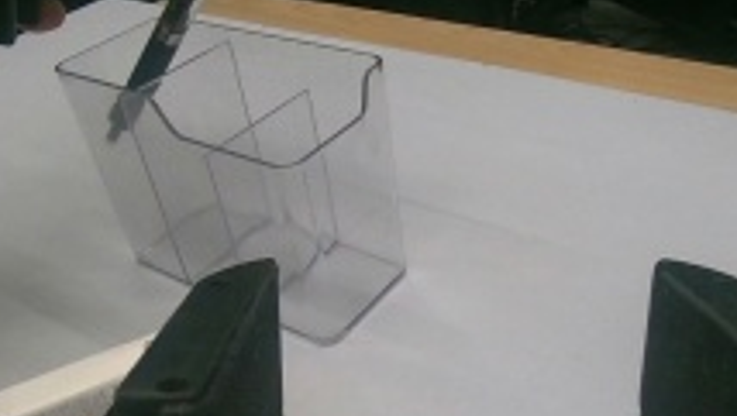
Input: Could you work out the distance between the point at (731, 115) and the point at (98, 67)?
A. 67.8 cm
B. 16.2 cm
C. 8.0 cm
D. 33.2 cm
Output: D.
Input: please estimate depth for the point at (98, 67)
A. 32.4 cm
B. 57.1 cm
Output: A.
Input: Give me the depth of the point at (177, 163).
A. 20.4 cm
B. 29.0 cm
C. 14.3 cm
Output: B.
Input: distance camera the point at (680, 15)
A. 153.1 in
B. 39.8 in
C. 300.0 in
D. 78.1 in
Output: D.
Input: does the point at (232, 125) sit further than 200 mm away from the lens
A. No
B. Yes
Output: B.
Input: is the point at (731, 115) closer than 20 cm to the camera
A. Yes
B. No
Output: B.
